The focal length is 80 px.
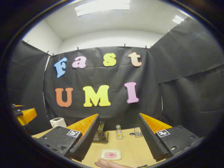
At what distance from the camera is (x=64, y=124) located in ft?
2.243

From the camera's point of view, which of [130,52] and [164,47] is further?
[130,52]

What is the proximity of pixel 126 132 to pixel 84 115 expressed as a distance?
0.566 metres

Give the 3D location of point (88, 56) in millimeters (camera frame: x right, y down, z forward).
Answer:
(-375, -490, 1052)

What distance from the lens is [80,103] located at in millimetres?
885

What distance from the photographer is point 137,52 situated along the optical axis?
109.1 cm

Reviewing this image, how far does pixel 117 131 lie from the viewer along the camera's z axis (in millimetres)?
534

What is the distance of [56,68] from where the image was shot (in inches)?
35.93

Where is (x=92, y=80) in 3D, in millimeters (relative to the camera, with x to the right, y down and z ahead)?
(-257, -58, 975)

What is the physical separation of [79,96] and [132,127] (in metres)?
0.851

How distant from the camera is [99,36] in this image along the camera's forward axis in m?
1.504

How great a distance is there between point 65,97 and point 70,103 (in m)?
0.133

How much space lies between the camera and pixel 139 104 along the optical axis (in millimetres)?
904

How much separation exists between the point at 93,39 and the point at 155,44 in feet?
4.496

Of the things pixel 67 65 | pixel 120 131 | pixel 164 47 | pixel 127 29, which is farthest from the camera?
pixel 127 29

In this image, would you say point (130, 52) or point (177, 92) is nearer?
point (177, 92)

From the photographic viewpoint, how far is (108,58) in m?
1.055

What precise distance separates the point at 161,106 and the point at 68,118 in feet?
4.351

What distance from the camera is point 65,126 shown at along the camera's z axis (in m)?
0.674

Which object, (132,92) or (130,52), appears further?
(130,52)

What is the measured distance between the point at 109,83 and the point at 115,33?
156.0 centimetres

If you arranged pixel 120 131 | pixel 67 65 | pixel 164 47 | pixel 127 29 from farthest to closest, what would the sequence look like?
1. pixel 127 29
2. pixel 67 65
3. pixel 164 47
4. pixel 120 131

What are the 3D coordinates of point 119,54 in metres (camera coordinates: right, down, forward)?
(0.107, -0.516, 1.078)
